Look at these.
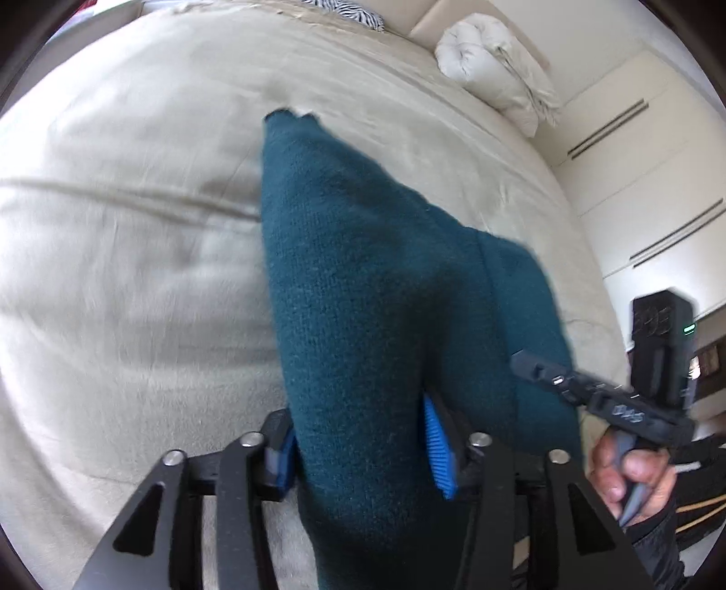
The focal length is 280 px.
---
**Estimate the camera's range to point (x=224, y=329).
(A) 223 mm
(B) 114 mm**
B

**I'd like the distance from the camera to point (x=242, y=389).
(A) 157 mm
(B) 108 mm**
B

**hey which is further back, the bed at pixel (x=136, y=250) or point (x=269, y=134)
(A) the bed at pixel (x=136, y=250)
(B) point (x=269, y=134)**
B

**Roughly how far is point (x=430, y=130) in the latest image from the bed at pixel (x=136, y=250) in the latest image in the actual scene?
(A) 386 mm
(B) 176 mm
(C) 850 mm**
A

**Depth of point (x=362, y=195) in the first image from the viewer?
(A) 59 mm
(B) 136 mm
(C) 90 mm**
B

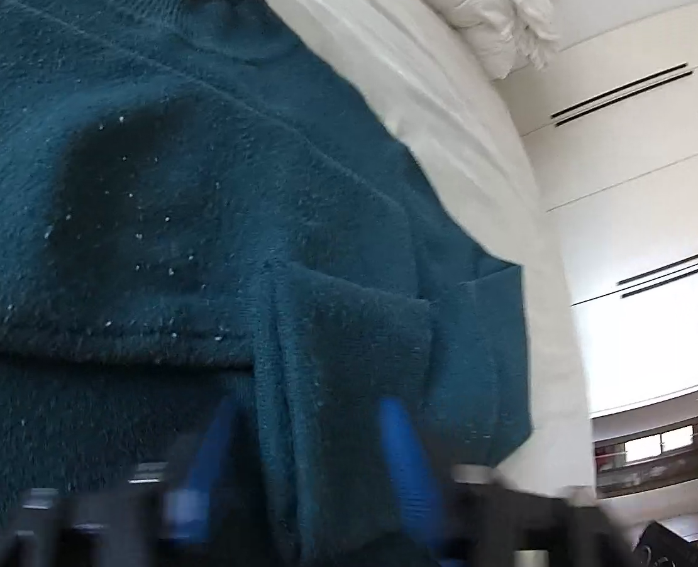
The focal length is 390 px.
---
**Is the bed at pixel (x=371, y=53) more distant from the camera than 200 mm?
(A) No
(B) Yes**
B

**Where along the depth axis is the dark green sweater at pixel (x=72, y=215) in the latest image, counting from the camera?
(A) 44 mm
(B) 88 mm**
B

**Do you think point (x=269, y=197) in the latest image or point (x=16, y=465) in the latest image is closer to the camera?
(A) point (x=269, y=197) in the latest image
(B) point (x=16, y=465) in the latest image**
B

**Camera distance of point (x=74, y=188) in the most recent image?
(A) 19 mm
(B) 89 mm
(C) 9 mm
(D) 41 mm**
B

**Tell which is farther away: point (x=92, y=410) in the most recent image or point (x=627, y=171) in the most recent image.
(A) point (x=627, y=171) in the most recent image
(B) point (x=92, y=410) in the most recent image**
A

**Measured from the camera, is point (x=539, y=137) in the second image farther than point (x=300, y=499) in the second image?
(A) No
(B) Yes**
B

